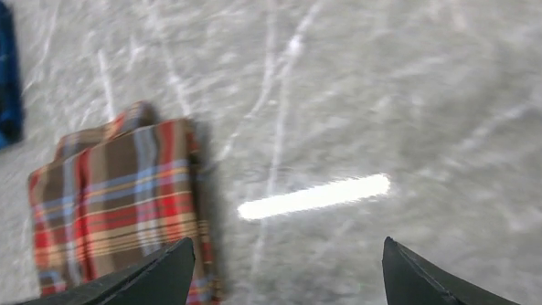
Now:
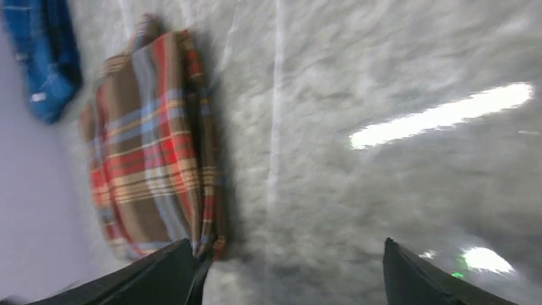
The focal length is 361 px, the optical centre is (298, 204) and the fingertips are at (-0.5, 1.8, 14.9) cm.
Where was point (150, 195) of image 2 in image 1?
[137, 246]
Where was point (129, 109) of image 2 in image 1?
[121, 173]
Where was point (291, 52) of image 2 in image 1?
[286, 159]
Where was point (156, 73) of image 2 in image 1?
[159, 147]
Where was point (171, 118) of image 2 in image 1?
[175, 181]
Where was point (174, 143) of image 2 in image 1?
[175, 200]
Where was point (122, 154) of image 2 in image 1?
[108, 211]
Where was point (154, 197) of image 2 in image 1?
[141, 247]
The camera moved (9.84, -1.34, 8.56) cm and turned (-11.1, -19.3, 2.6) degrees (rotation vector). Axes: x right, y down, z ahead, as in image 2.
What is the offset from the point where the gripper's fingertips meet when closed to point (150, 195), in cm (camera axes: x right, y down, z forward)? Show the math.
Match in image 1: (137, 246)
Lens distortion: small
Without the rotation = (137, 246) rotated by (11.1, 19.3, -2.6) degrees = (269, 179)
Shift in x = 269 - 150 = 119 px
Pixels from centre = 269 - 298 = -29 px
Depth = (focal length * move right - pixels from centre * move ahead) / shift = (361 * 9.84 - (-29) * 8.56) / 119 = (3552.24 - (-248.24)) / 119 = 3800.48 / 119 = 31.9 cm
Right of the camera = (x - centre x) * depth / focal length = (150 - 298) * 31.9 / 361 = -13.1 cm
Down from the camera = (y - centre y) * depth / focal length = (195 - 204) * 31.9 / 361 = -0.8 cm
Offset = (right, down, depth) - fingertips = (-13.1, -0.8, 31.9) - (-0.5, 1.8, 14.9) = (-12.6, -2.6, 17.0) cm
Between the fingers? no
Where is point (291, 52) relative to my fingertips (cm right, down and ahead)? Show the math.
Match in image 1: (286, 159)
Lens distortion: small
Without the rotation = (286, 159) rotated by (11.1, 19.3, -2.6) degrees = (410, 78)
Shift in x = 410 - 291 = 119 px
Pixels from centre = 410 - 298 = 112 px
Depth = (focal length * move right - pixels from centre * move ahead) / shift = (361 * 9.84 - 112 * 8.56) / 119 = (3552.24 - 958.72) / 119 = 2593.52 / 119 = 21.8 cm
Right of the camera = (x - centre x) * depth / focal length = (291 - 298) * 21.8 / 361 = -0.4 cm
Down from the camera = (y - centre y) * depth / focal length = (52 - 204) * 21.8 / 361 = -9.2 cm
Offset = (right, down, depth) - fingertips = (-0.4, -9.2, 21.8) - (-0.5, 1.8, 14.9) = (0.1, -11.0, 6.9) cm
Between the fingers? no
